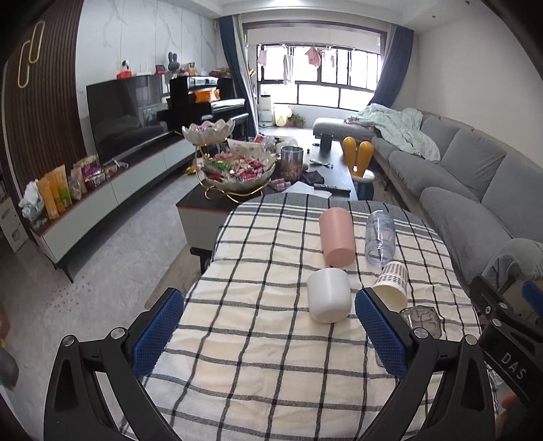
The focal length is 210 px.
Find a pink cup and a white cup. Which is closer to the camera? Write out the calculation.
Pink cup: pixel (336, 225), depth ≈ 39.2 cm
White cup: pixel (329, 287), depth ≈ 28.3 cm
Comparison: 28.3 < 39.2
Closer: white cup
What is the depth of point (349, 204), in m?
0.570
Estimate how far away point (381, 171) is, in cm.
205.1
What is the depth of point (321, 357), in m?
0.250
